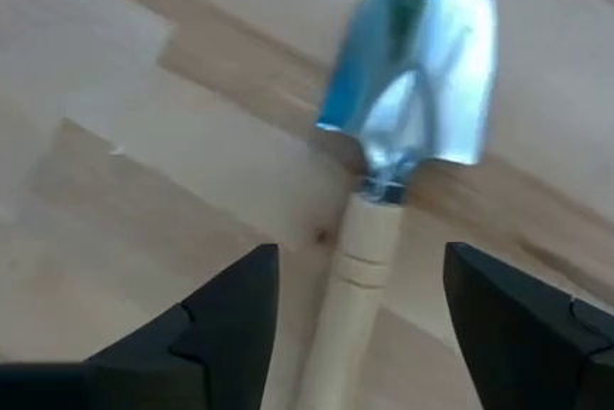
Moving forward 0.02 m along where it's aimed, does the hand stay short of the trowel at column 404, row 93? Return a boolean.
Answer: true
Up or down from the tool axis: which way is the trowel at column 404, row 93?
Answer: up
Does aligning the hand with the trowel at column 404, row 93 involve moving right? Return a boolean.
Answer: true
